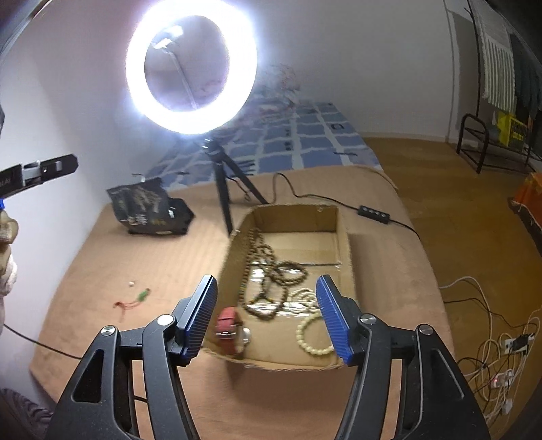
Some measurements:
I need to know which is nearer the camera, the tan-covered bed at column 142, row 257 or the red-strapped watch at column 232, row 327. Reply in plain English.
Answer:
Looks like the red-strapped watch.
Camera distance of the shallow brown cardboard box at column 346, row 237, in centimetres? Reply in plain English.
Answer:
It's roughly 28.8 cm from the lens.
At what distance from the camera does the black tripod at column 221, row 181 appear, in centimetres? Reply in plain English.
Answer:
Around 39.0 cm.
